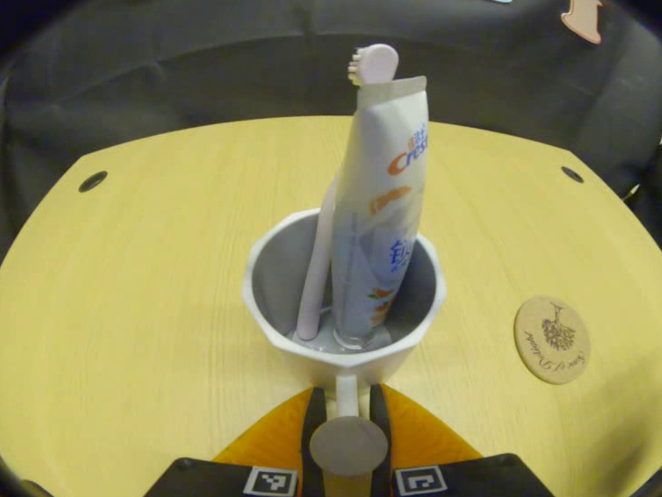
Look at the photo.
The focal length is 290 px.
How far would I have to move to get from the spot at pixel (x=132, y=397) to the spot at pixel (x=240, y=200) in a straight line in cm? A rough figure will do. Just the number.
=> 23
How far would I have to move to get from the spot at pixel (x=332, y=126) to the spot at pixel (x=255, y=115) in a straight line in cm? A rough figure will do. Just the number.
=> 19
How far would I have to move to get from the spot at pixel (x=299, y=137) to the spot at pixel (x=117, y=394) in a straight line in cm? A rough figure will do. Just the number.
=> 40
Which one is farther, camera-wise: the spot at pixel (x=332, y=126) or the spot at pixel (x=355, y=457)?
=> spot at pixel (x=332, y=126)
